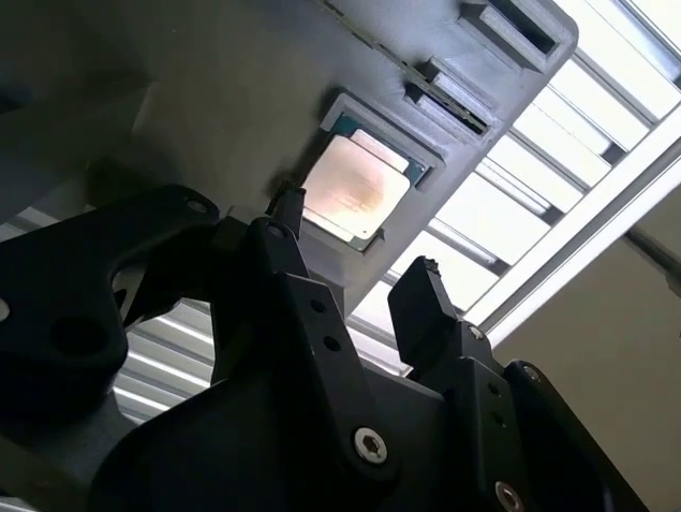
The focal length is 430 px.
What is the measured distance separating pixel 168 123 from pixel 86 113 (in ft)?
0.185

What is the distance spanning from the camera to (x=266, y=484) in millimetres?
59

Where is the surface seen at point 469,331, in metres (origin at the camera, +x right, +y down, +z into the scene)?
(0.037, 0.021, 0.121)

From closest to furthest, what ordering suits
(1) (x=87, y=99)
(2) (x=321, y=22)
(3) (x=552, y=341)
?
1. (1) (x=87, y=99)
2. (2) (x=321, y=22)
3. (3) (x=552, y=341)

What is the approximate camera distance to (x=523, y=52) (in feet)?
0.516

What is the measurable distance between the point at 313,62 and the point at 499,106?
0.276 ft

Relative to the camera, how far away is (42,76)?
0.592 ft

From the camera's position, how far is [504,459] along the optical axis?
0.074 metres

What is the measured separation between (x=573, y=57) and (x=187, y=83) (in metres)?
0.170

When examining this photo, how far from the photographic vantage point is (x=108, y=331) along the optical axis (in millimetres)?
64

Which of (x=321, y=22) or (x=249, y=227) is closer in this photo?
(x=249, y=227)

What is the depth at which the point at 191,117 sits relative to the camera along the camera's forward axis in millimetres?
190

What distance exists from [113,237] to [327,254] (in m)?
0.152

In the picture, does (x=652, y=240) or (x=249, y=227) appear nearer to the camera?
(x=249, y=227)

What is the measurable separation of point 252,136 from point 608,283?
47.8 centimetres

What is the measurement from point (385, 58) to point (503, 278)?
0.142 meters

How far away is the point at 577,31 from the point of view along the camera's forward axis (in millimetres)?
168

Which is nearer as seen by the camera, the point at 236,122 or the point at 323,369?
the point at 323,369

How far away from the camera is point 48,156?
0.124m

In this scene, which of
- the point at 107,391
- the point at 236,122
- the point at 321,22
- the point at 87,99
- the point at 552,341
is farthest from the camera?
the point at 552,341

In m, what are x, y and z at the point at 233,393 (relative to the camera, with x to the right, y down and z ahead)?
(-0.018, 0.023, 0.070)

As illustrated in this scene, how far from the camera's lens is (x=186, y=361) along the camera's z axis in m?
0.280

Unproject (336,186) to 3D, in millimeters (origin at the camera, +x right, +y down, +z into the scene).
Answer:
(-2, -32, 193)
